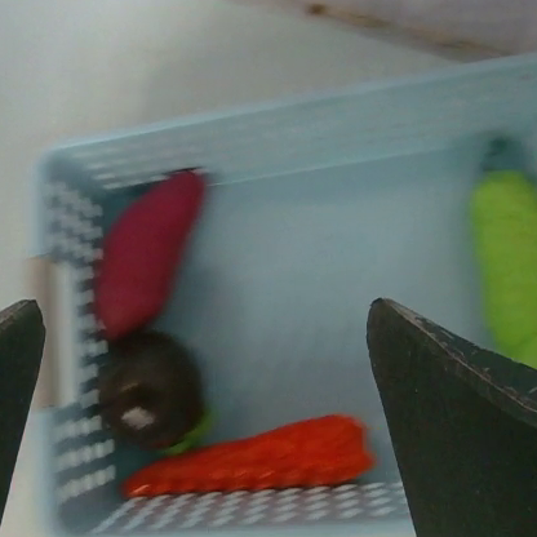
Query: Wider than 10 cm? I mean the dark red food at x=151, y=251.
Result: No.
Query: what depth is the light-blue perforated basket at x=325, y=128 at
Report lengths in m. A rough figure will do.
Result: About 0.31 m.
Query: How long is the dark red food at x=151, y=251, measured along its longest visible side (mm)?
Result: About 104 mm.
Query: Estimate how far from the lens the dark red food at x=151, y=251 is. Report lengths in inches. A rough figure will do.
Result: About 13 in.
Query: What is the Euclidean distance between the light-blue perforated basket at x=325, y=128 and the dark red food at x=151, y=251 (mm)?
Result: About 122 mm.
